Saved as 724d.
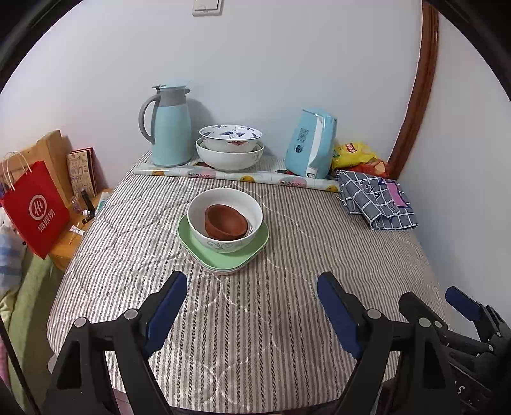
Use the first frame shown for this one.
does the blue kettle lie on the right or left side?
left
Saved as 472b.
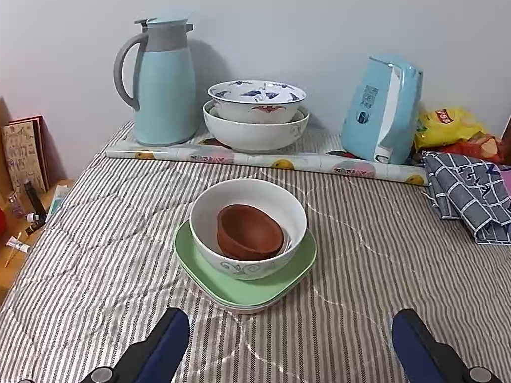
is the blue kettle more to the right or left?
left
